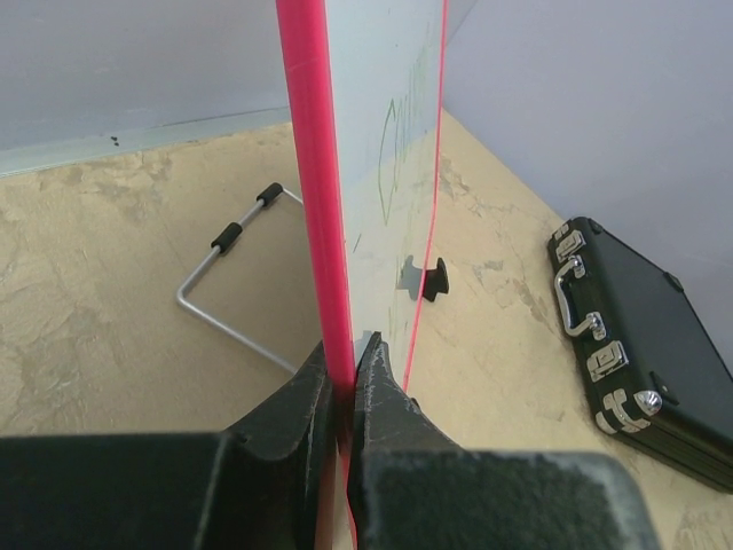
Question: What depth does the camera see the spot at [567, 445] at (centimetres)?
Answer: 38.0 centimetres.

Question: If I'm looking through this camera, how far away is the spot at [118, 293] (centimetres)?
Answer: 25.0 centimetres.

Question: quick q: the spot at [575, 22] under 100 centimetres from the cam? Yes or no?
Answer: Yes.

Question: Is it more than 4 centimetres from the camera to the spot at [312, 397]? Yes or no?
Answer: Yes.

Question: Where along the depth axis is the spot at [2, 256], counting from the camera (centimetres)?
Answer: 22.9 centimetres.

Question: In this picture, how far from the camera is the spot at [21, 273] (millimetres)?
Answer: 229 millimetres.

